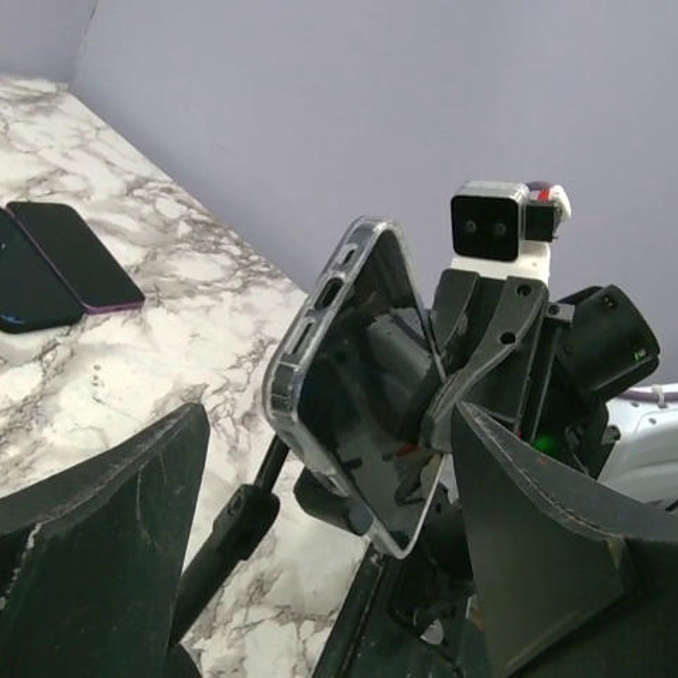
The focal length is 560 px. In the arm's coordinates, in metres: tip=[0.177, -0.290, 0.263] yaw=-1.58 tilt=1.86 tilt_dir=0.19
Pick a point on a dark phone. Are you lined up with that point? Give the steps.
Dark phone: pixel (20, 295)
Where the gripper would land if lowered straight down: (314, 433)
Error right in the picture: about -0.163 m
Error up in the picture: about 0.286 m
Picture right, in the arm's axes = (cos(yaw), sin(yaw)) = (cos(-1.58), sin(-1.58)) = (-0.009, -1.000)
Picture up, in the arm's axes = (-sin(yaw), cos(yaw)) = (1.000, -0.009)
Move = error right * picture right + error up * picture up = -0.163 * (-0.009, -1.000) + 0.286 * (1.000, -0.009) = (0.287, 0.160) m
Target = tip + move = (0.177, -0.290) + (0.287, 0.160) = (0.464, -0.130) m
Length of the move = sqrt(0.287^2 + 0.160^2) = 0.329 m
Lined up (within 0.02 m)? 0.329 >= 0.02, so no
